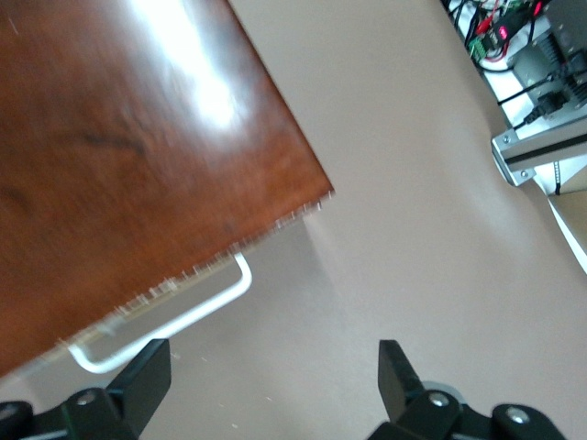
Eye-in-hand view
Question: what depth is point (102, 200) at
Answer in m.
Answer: 0.257 m.

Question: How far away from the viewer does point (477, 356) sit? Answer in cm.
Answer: 51.6 cm.

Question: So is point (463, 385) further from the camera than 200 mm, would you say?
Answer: Yes.

